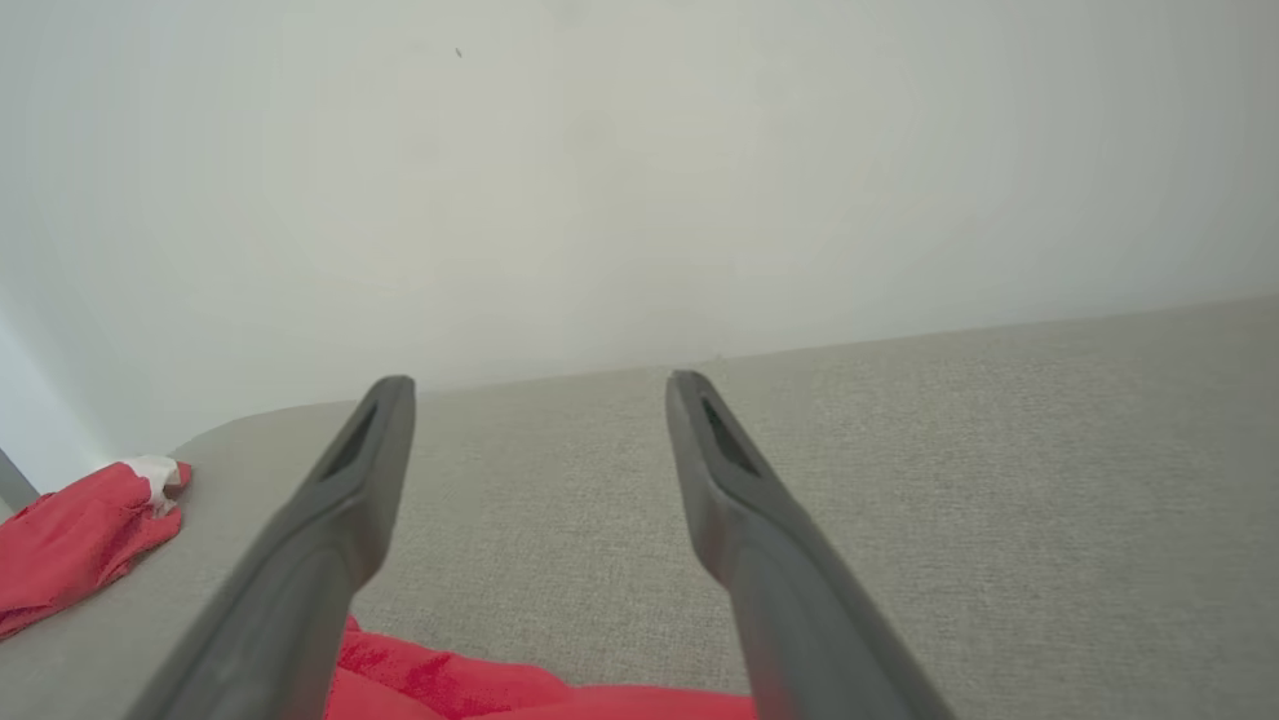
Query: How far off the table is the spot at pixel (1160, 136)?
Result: Its height is 1.8 in.
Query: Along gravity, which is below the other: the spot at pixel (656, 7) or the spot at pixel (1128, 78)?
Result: The spot at pixel (1128, 78) is lower.
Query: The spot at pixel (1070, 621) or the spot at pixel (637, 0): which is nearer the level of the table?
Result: It's the spot at pixel (1070, 621).
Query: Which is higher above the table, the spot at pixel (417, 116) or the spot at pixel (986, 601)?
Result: The spot at pixel (417, 116) is higher.
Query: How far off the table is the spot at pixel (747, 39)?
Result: Its height is 7.0 in.
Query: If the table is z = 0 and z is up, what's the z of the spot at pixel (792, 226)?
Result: Its height is 1.0 in.
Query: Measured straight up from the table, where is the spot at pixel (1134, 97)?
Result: It's 3.0 in up.
